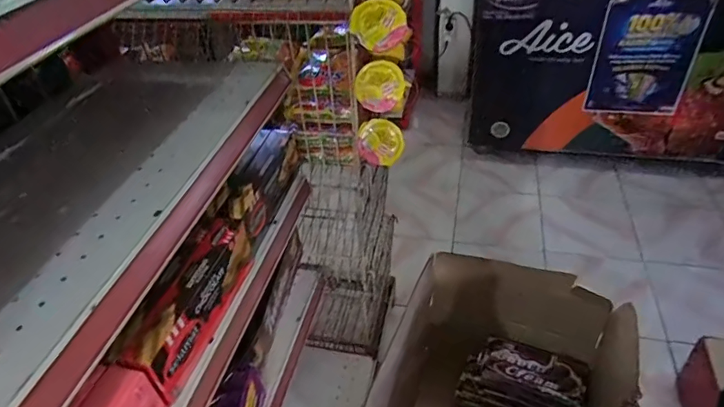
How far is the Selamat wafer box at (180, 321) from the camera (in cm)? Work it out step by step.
Edges: (245, 222), (143, 372)
Actual size ≈ 21.2 cm
Size in pixels = √((245 − 143)² + (372 − 222)²) = 181 px
Focal length ≈ 480 px
Depth = focal length × actual size / size in pixels = 480 × 21.2 / 181 = 56.2 cm
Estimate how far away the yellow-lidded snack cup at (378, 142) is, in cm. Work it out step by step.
Edges: (381, 118), (381, 166)
Actual size ≈ 7.8 cm
Size in pixels = 166 − 118 = 48 px
Depth = focal length × actual size / size in pixels = 480 × 7.8 / 48 = 78.0 cm
